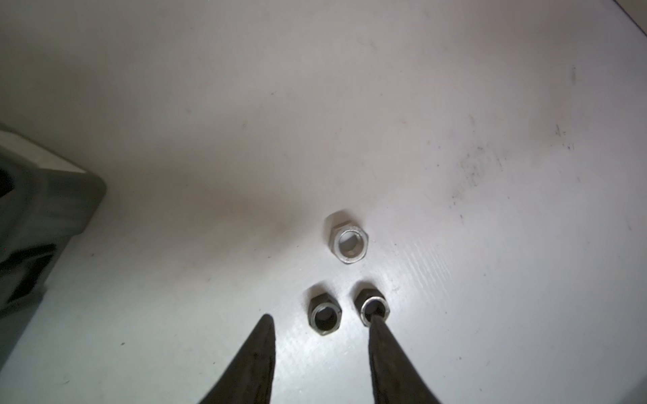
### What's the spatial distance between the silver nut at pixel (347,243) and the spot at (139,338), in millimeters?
Around 139 millimeters.

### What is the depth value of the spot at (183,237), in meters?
Somewhere near 0.137 meters.

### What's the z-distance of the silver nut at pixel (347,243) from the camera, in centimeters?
Roughly 15.4 centimeters from the viewpoint.

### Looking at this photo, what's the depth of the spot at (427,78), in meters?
I'd estimate 0.157 meters.

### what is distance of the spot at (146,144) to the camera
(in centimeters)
Close to 13.0 centimeters.

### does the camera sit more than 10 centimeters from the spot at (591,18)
Yes

